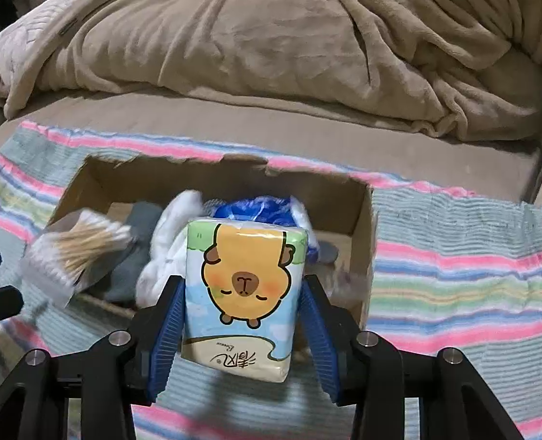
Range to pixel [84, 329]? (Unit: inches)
I'd estimate 8.3 inches.
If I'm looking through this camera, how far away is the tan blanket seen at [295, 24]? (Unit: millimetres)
About 338 millimetres from the camera.
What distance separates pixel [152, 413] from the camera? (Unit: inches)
Roughly 7.2 inches from the viewpoint.
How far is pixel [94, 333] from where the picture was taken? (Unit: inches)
The camera is 8.2 inches from pixel [94, 333].
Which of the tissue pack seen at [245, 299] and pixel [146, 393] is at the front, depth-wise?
That's pixel [146, 393].
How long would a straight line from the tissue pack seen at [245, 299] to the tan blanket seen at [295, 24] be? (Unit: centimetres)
Just about 37.5 centimetres.
